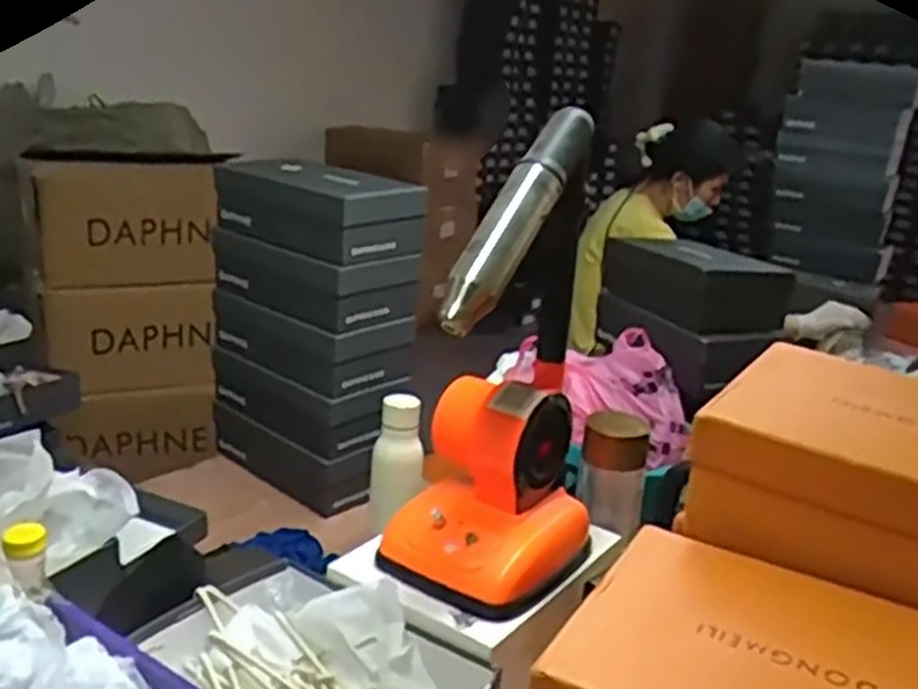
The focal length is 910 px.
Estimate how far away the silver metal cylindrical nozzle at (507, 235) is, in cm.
89.9
